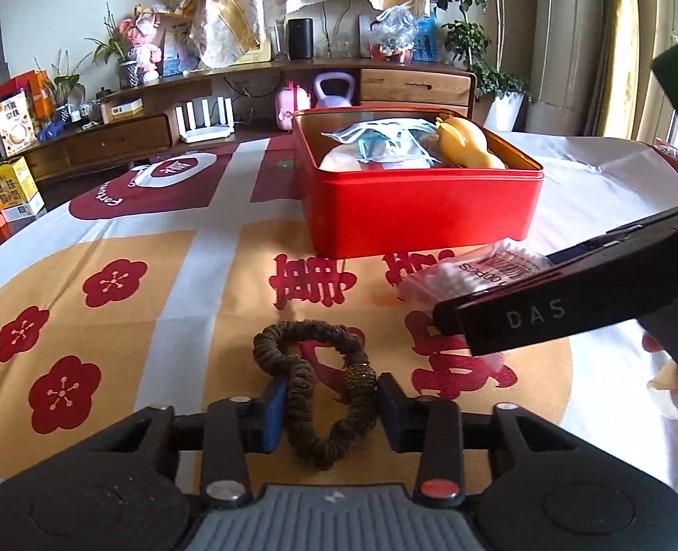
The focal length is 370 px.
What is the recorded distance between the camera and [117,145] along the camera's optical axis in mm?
1363

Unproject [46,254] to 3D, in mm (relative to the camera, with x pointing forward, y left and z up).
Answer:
(261, 272, 24)

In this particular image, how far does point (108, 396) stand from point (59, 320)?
0.289 feet

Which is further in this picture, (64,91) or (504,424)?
(64,91)

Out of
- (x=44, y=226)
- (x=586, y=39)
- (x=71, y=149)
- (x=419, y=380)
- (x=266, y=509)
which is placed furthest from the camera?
(x=71, y=149)

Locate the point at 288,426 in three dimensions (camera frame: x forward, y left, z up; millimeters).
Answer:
(135, 20, -59)

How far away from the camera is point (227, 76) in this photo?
4.316 ft

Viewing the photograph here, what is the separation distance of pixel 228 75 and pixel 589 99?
5.412 feet

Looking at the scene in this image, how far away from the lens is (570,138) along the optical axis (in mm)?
518

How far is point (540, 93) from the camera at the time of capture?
1420 millimetres

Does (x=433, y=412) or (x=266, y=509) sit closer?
(x=266, y=509)

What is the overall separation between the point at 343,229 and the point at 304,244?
0.040 meters

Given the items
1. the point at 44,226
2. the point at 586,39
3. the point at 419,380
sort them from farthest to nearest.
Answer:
the point at 586,39
the point at 44,226
the point at 419,380

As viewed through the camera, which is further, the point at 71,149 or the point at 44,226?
the point at 71,149

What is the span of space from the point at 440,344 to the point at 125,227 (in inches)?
10.85

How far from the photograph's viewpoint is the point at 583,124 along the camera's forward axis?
54.31 inches

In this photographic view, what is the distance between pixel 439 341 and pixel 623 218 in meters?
0.316

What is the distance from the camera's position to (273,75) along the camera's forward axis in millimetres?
1588

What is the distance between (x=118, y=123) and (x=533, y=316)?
1720mm

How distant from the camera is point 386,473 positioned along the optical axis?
5.08 inches

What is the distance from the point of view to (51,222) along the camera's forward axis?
0.309m

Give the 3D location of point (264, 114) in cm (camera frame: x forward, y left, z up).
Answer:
(166.5, 36.5, 79.9)

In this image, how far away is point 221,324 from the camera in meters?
0.195
